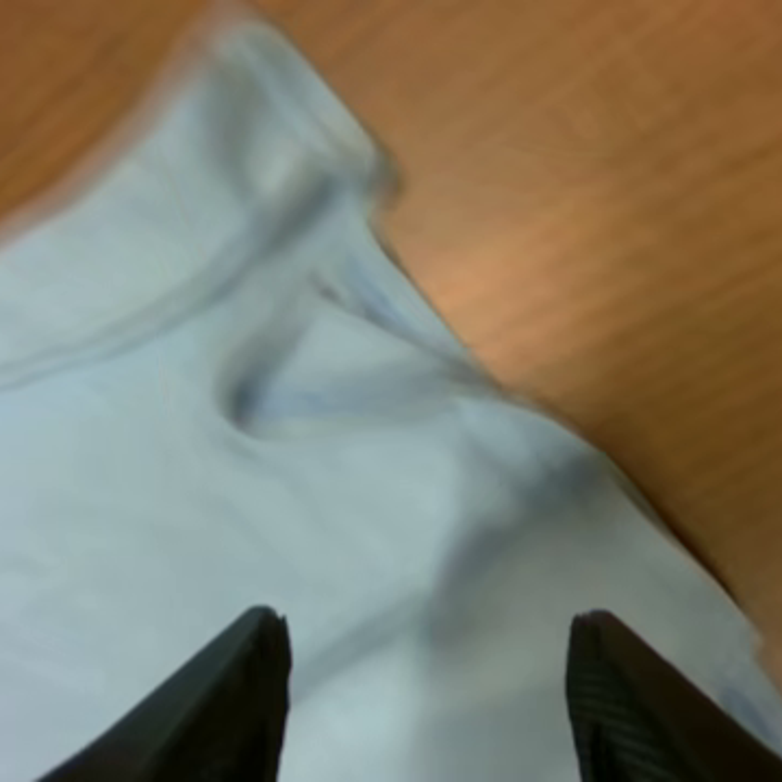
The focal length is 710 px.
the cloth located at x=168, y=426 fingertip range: 14.1 cm
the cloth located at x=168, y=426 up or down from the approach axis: down
